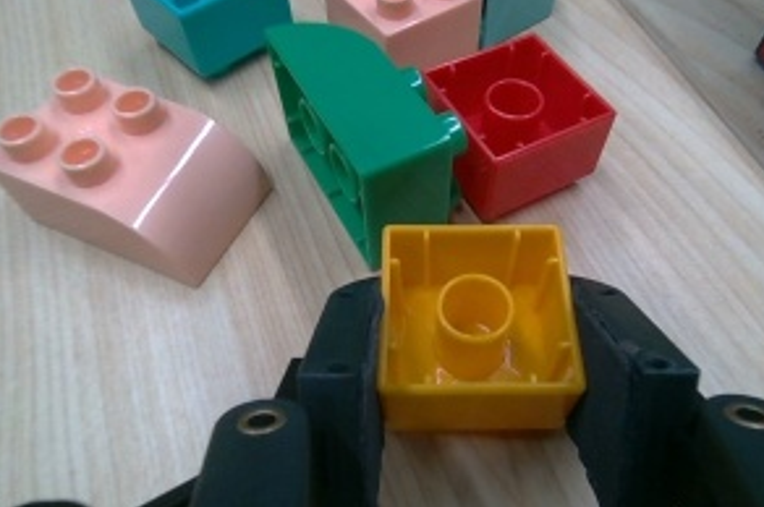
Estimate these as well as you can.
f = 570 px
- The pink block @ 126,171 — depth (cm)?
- Roughly 12 cm from the viewpoint.
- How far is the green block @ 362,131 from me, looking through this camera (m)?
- Looks like 0.09 m.
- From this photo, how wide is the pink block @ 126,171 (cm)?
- Close to 3 cm.
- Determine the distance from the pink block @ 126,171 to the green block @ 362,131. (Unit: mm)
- approx 55 mm
